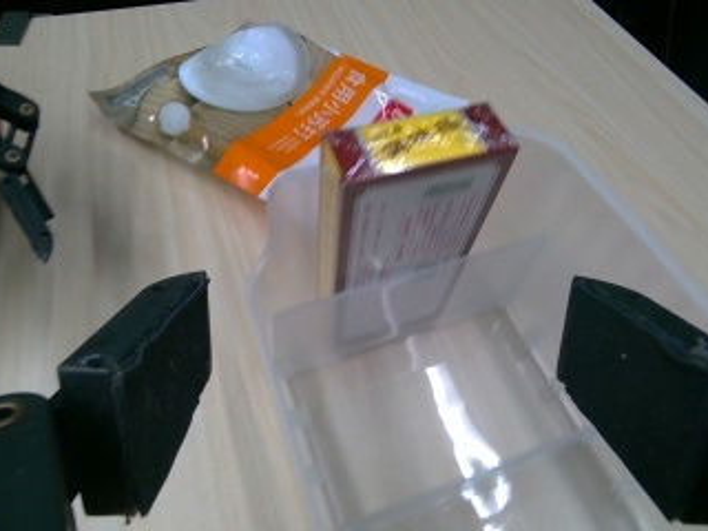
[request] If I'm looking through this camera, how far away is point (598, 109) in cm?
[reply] 37.5
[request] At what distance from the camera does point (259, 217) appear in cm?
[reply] 28.9
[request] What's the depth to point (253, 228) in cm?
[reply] 28.4
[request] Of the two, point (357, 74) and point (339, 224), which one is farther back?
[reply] point (357, 74)
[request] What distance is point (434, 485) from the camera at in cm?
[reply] 21.1
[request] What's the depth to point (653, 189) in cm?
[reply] 32.9
